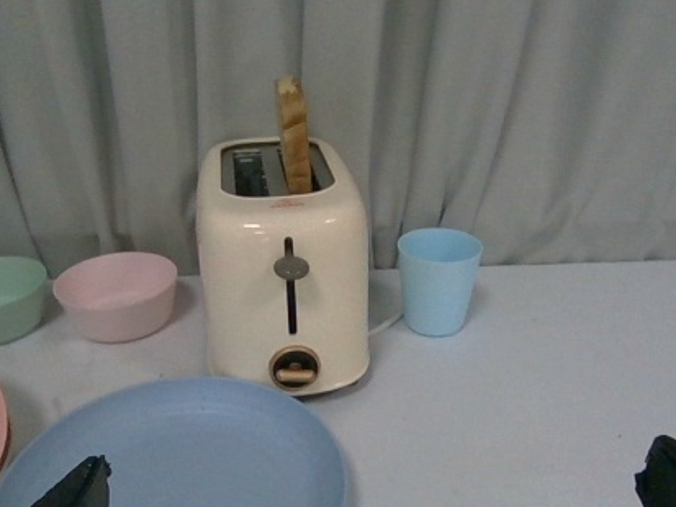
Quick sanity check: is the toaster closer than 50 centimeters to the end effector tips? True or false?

True

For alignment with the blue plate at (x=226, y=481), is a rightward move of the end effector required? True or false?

False

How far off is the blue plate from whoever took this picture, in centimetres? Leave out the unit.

45.5

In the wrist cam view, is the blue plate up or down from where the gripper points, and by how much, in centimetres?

down by 25.9

